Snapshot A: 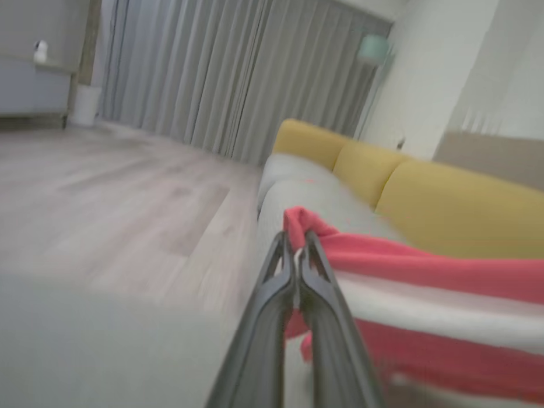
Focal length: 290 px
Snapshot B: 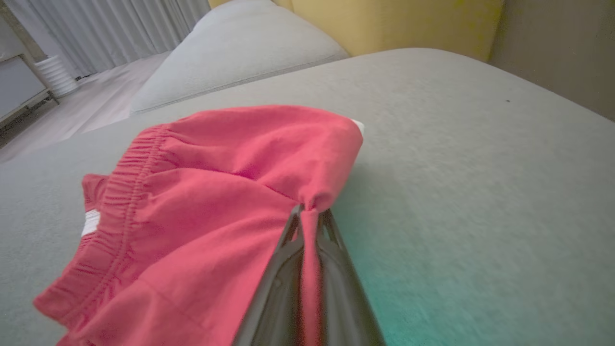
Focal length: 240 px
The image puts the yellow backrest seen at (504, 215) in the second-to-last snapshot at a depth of 2.5 ft.
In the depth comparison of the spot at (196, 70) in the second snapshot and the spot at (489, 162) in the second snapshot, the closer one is the spot at (489, 162) in the second snapshot.
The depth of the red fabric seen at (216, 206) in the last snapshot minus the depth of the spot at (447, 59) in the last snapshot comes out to -0.7 ft.
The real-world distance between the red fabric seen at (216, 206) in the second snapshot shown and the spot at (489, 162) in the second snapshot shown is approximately 0.6 ft.
